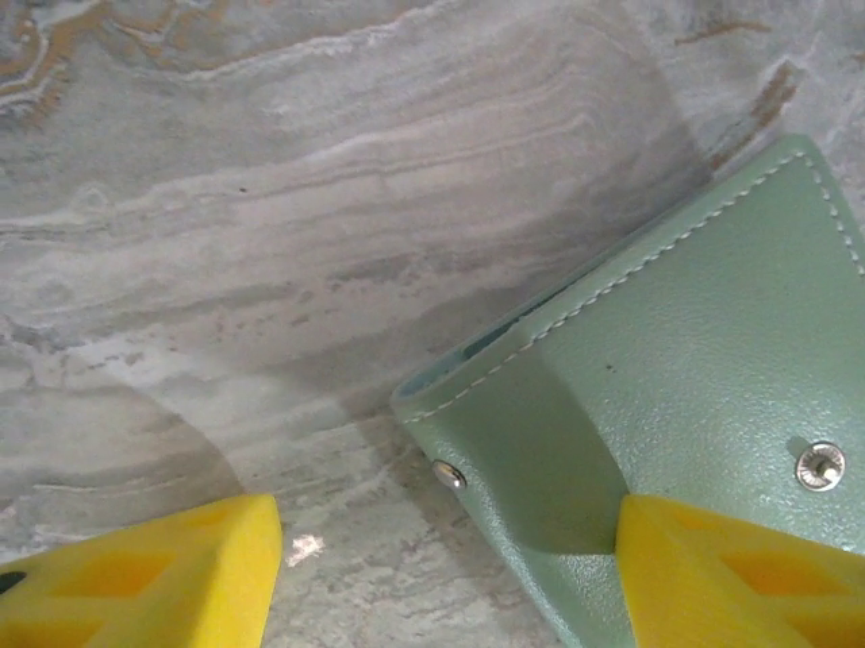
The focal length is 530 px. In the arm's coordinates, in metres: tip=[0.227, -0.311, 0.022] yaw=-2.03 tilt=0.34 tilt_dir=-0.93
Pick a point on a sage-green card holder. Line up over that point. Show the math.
Sage-green card holder: pixel (677, 371)
Spot straight below the gripper: (439, 502)
Gap right in the picture ≈ 0.036 m
Gap up in the picture ≈ 0.028 m
Picture right, in the arm's axes = (cos(yaw), sin(yaw)) = (cos(-2.03), sin(-2.03)) = (-0.443, -0.896)
Picture up, in the arm's axes = (-sin(yaw), cos(yaw)) = (0.896, -0.443)
Move = gap right · picture right + gap up · picture up = 0.036 · (-0.443, -0.896) + 0.028 · (0.896, -0.443) = (0.009, -0.045) m
Goal = tip + move = (0.227, -0.311) + (0.009, -0.045) = (0.236, -0.356) m
Length of the move = √(0.009² + (-0.045)²) = 0.046 m
Lined up already (within 0.02 m)? 0.046 ≥ 0.02, so no
